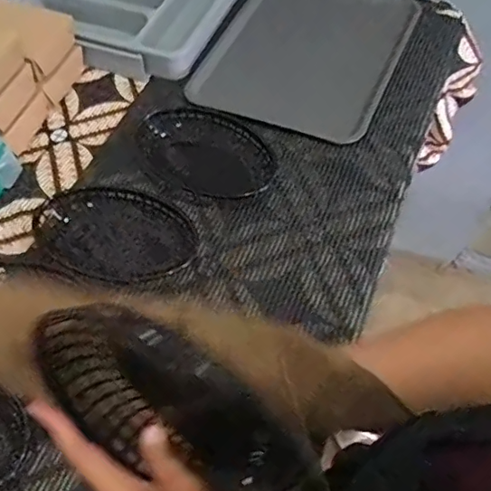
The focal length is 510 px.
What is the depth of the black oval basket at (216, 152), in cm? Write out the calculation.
Opposite edges: (140, 127), (273, 178)
True size ~ 19.8 cm
Size in the image = sqrt((273 - 140)**2 + (178 - 127)**2) = 142 px
Depth = focal length * true size / size in the image = 510 * 19.8 / 142 = 71.1 cm
